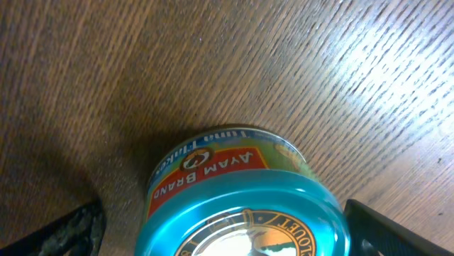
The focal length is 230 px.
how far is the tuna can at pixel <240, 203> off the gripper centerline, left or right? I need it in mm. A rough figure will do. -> right 5
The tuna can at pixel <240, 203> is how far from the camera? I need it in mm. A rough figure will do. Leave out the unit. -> 64
